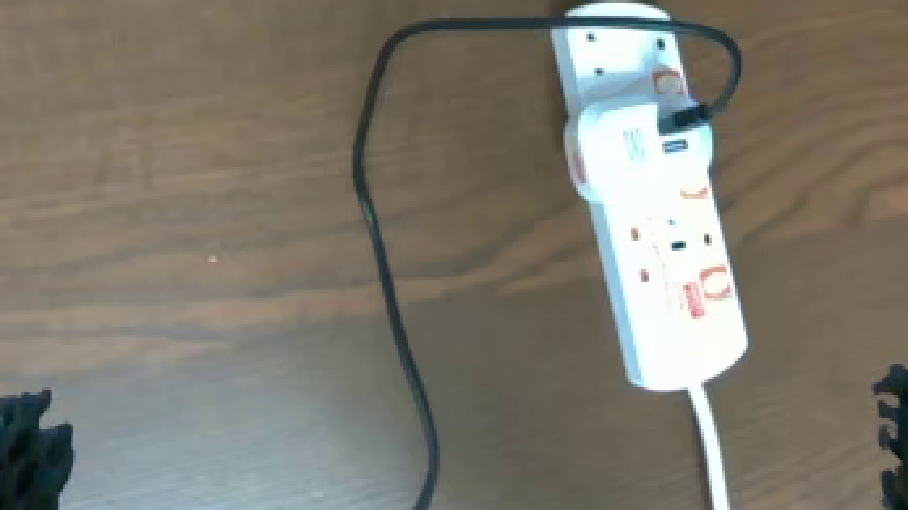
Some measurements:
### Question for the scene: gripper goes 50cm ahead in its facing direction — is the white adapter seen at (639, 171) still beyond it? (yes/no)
No

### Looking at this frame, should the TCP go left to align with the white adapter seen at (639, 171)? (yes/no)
No

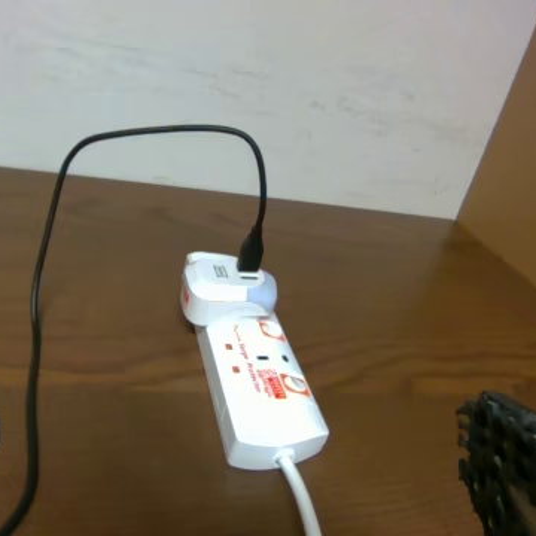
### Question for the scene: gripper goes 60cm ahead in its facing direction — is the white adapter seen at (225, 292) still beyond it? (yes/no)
No

